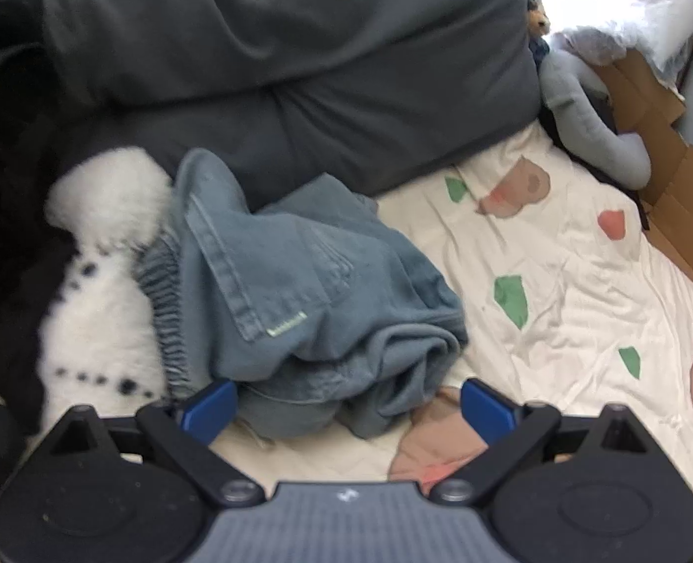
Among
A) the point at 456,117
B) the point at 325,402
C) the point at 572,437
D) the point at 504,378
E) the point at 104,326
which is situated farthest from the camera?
the point at 456,117

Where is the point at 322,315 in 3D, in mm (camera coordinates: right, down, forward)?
(-17, 25, 262)

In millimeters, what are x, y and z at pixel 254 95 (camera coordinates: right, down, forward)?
(-103, -209, 361)

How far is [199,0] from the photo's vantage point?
248mm

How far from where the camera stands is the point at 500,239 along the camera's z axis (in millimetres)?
474

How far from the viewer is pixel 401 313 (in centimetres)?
31.7

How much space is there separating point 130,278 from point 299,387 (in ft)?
0.515

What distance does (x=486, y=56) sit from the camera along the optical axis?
1.419ft

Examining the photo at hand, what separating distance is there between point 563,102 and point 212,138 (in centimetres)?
54.2

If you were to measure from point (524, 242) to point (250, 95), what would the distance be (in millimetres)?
409

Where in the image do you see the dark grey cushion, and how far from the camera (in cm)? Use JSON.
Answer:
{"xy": [301, 60], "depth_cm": 34.6}

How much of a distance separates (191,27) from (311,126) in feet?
0.612

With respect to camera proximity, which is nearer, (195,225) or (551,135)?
(195,225)

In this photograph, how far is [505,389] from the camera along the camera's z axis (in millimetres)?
344

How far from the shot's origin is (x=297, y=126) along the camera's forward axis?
396 mm

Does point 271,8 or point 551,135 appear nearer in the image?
point 271,8

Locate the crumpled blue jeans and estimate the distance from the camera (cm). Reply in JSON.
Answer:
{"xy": [310, 303], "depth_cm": 25.7}

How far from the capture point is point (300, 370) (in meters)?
0.274

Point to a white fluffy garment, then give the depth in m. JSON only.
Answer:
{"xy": [98, 294], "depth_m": 0.218}

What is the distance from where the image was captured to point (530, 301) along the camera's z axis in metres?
0.413

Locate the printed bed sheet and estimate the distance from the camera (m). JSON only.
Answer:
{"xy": [565, 294], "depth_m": 0.437}
